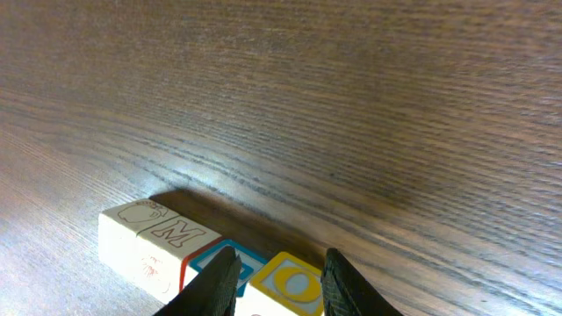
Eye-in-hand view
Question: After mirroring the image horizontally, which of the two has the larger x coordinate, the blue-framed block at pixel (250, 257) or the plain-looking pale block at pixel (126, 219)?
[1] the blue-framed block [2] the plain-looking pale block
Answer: 2

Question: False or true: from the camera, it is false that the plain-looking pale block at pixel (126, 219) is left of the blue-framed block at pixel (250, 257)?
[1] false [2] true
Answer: 1

